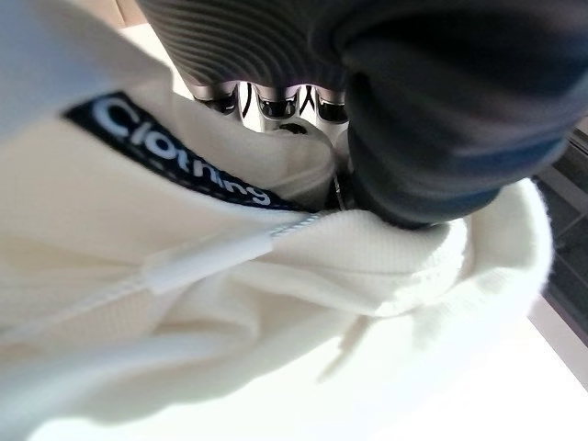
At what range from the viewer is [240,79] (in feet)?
0.37

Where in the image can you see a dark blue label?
(174, 166)

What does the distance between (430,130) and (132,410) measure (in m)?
0.13

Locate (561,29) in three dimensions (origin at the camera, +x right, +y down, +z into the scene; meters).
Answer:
(0.036, -0.029, 0.040)

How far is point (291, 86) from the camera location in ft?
0.36

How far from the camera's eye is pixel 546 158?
6.6cm

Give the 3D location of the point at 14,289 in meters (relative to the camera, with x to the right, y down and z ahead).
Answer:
(-0.103, 0.018, 0.101)

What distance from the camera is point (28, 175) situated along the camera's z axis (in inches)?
4.10

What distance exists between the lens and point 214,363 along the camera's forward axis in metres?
0.10

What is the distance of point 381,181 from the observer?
0.264 feet

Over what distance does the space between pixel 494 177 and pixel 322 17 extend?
0.05 meters

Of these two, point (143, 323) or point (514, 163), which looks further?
point (143, 323)

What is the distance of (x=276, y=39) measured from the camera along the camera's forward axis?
0.274 feet

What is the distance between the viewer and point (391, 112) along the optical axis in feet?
0.21

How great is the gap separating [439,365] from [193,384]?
0.10 metres

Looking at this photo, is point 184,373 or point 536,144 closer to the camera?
point 536,144

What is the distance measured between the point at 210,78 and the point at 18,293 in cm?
10.8

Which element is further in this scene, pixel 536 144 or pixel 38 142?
pixel 38 142
